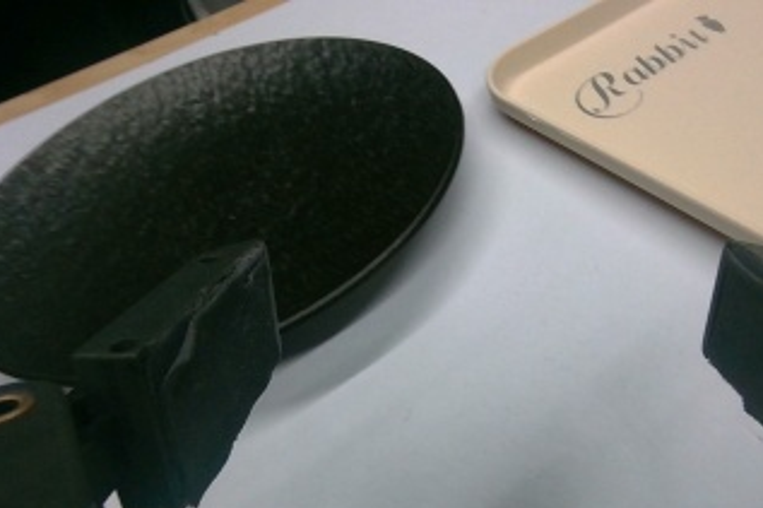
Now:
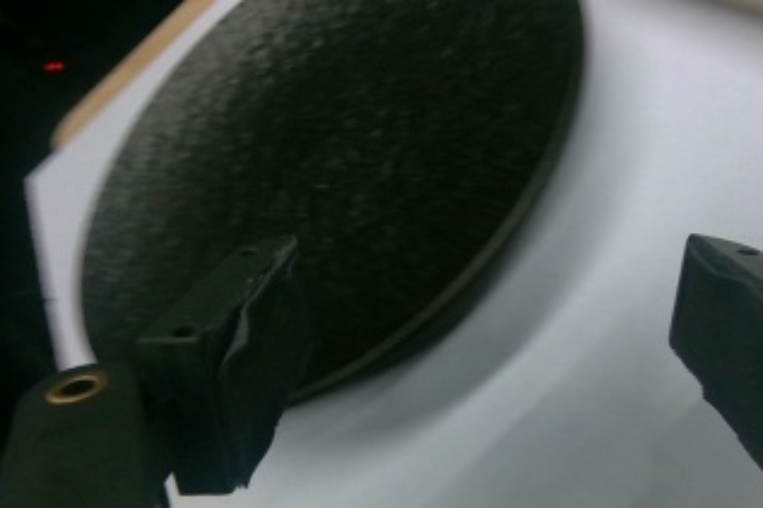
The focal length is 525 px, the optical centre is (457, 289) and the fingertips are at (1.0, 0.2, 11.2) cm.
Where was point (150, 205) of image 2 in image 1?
[52, 207]
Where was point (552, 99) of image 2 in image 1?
[431, 182]
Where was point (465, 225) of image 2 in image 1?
[350, 256]
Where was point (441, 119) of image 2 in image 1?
[345, 182]
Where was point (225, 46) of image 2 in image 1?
[163, 93]
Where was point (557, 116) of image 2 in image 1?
[434, 190]
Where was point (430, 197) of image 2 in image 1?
[325, 236]
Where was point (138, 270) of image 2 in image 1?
[25, 261]
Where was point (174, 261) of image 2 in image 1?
[68, 257]
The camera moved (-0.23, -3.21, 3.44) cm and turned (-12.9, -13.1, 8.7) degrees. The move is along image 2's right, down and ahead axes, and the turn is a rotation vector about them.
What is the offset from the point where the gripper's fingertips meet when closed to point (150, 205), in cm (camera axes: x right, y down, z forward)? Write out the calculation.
Same point in image 1: (52, 207)
Lens distortion: small
Without the rotation = (52, 207) rotated by (12.9, 13.1, -8.7) degrees = (189, 150)
Disparity in y = 150 - 205 = -55 px
Pixels from centre = 150 - 289 = -139 px
Depth = (focal length * move down - pixels from centre * move ahead) / disparity = (525 * (-3.21) - (-139) * 3.44) / (-55) = (-1685.25 - (-478.16)) / (-55) = -1207.09 / (-55) = 21.9 cm
Right of the camera = (x - centre x) * depth / focal length = (150 - 457) * 21.9 / 525 = -12.8 cm
Down from the camera = (y - centre y) * depth / focal length = (205 - 289) * 21.9 / 525 = -3.5 cm
Offset = (right, down, depth) - fingertips = (-12.8, -3.5, 21.9) - (1.0, 0.2, 11.2) = (-13.8, -3.7, 10.7) cm
Between the fingers? no
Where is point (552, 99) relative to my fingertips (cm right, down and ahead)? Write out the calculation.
Same point in image 1: (431, 182)
Lens distortion: small
Without the rotation = (431, 182) rotated by (12.9, 13.1, -8.7) degrees = (528, 45)
Disparity in y = 45 - 99 = -54 px
Pixels from centre = 45 - 289 = -244 px
Depth = (focal length * move down - pixels from centre * move ahead) / disparity = (525 * (-3.21) - (-244) * 3.44) / (-54) = (-1685.25 - (-839.36)) / (-54) = -845.89 / (-54) = 15.7 cm
Right of the camera = (x - centre x) * depth / focal length = (552 - 457) * 15.7 / 525 = 2.8 cm
Down from the camera = (y - centre y) * depth / focal length = (99 - 289) * 15.7 / 525 = -5.7 cm
Offset = (right, down, depth) - fingertips = (2.8, -5.7, 15.7) - (1.0, 0.2, 11.2) = (1.8, -5.9, 4.5) cm
Between the fingers? no
